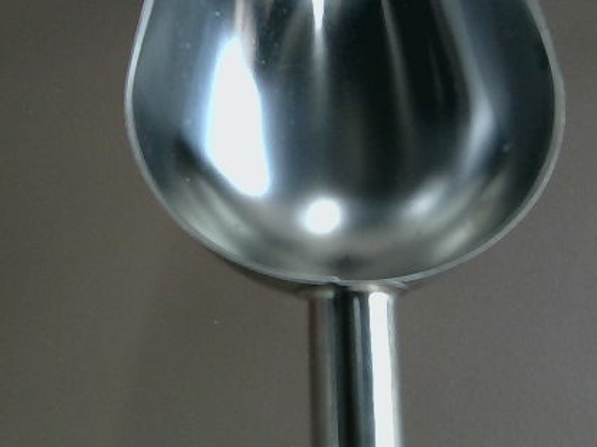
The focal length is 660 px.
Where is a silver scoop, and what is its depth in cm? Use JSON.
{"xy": [344, 102], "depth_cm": 15.0}
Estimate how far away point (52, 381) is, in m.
0.280
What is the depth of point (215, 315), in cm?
28.6
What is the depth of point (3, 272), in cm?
29.3
